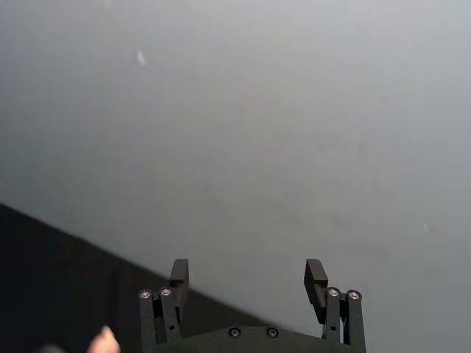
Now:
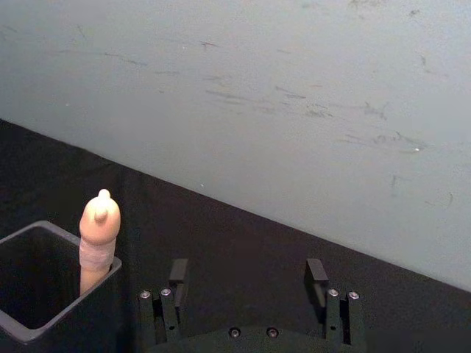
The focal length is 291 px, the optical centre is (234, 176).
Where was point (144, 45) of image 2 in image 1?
[147, 157]
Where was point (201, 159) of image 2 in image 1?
[192, 255]
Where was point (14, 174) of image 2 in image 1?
[17, 268]
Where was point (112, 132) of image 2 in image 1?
[113, 226]
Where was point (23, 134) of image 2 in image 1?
[29, 224]
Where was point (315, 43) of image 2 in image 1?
[288, 165]
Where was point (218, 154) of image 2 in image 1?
[207, 251]
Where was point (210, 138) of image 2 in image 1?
[200, 237]
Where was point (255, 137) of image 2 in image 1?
[240, 238]
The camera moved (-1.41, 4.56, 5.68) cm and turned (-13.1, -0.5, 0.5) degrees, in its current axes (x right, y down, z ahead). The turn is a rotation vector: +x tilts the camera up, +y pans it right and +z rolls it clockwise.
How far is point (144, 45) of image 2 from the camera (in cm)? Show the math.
Same point in image 1: (147, 157)
Lens distortion: small
With the camera's turn undone = (147, 157) rotated by (13.1, 0.5, -0.5) degrees = (146, 89)
Shift in y = 89 − 45 = 44 px
Pixels from centre = 89 − 176 = -87 px
Depth = (focal length × move down − pixels from centre × move ahead) / shift = (291 × 4.56 − (-87) × 5.68) / 44 = (1326.96 − (-494.16)) / 44 = 1821.12 / 44 = 41.4 cm
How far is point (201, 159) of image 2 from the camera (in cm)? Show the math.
Same point in image 1: (192, 255)
Lens distortion: small
With the camera's turn undone = (192, 255) rotated by (13.1, 0.5, -0.5) degrees = (196, 187)
Shift in y = 187 − 159 = 28 px
Pixels from centre = 187 − 176 = 11 px
Depth = (focal length × move down − pixels from centre × move ahead) / shift = (291 × 4.56 − 11 × 5.68) / 28 = (1326.96 − 62.48) / 28 = 1264.48 / 28 = 45.2 cm
